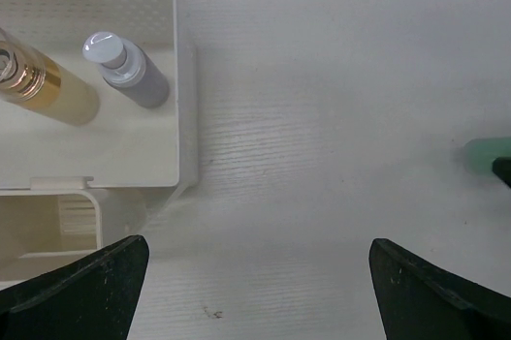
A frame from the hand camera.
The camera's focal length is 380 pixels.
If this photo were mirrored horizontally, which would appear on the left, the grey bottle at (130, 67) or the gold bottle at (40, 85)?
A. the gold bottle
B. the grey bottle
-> B
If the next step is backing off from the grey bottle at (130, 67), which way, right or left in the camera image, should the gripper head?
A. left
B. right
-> B
